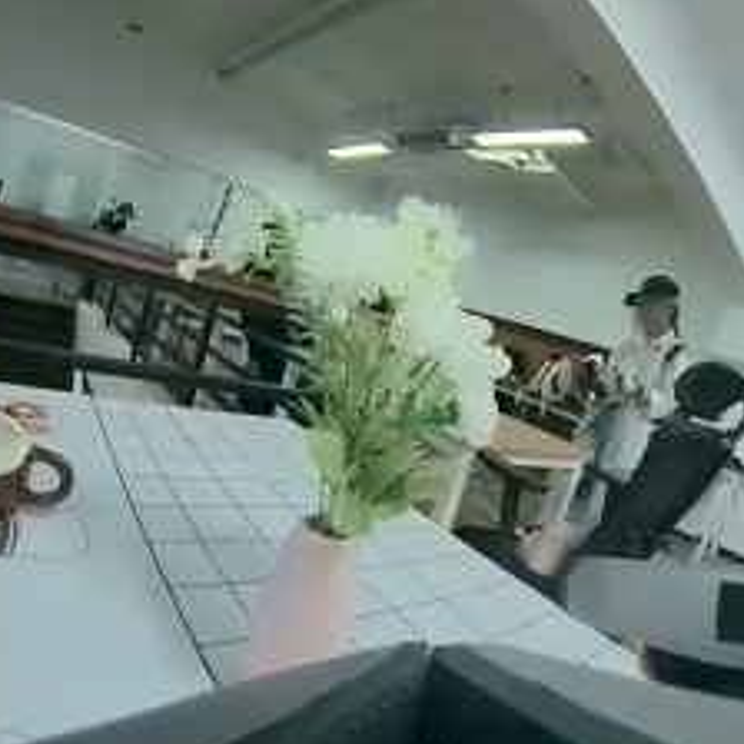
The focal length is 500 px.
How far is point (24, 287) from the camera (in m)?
4.13
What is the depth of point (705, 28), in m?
1.86
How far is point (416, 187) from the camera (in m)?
5.81
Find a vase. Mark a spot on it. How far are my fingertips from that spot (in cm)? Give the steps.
Where the fingertips would meet: at (469, 639), depth ≈ 11.0 cm
Vase: at (297, 626), depth ≈ 26.6 cm
Forward = object depth - fingertip depth = 26.6 - 11.0 = 15.6 cm
Right of the fingertips ≈ -8.6 cm
Down from the fingertips ≈ 7.0 cm
Total distance = √(forward² + right² + down²) = √(15.6² + (-8.6)² + 7.0²) = 19.1 cm
